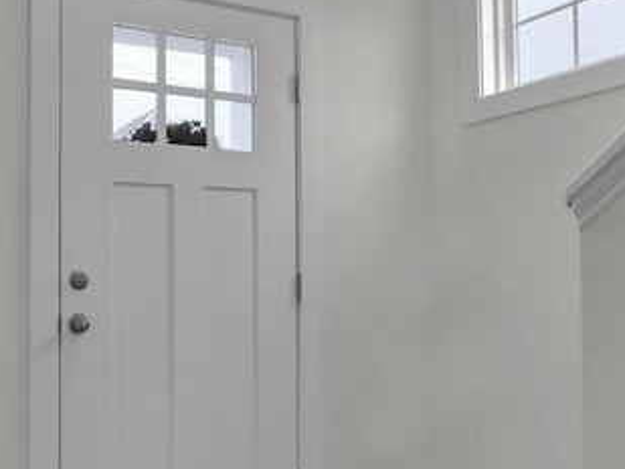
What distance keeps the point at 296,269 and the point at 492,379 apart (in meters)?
0.83

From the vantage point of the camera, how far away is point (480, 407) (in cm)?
260

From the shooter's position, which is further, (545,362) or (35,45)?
(545,362)

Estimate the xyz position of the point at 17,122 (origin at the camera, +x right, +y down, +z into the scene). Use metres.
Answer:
(-0.89, -0.35, 1.85)

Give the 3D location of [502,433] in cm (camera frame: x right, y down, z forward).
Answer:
(67, 73, 251)

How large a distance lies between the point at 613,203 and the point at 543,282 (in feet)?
3.79

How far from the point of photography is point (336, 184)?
2.58 metres

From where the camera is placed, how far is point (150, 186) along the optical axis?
211 cm

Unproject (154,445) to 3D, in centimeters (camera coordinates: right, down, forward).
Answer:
(-53, 71, 206)

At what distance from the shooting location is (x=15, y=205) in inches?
72.1

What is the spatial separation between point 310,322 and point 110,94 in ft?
3.59

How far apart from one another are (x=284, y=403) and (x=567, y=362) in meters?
0.94

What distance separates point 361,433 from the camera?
8.42 feet

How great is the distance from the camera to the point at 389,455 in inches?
104

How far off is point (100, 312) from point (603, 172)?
1407 millimetres

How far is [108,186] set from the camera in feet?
6.60

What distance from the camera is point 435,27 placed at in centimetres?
287

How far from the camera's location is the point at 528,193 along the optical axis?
8.10 ft

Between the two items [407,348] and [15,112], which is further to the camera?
[407,348]

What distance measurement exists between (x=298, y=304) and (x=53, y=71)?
119 cm

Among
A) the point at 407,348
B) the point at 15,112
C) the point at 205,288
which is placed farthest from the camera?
the point at 407,348

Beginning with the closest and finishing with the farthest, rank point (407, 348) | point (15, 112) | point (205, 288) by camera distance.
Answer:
point (15, 112) → point (205, 288) → point (407, 348)
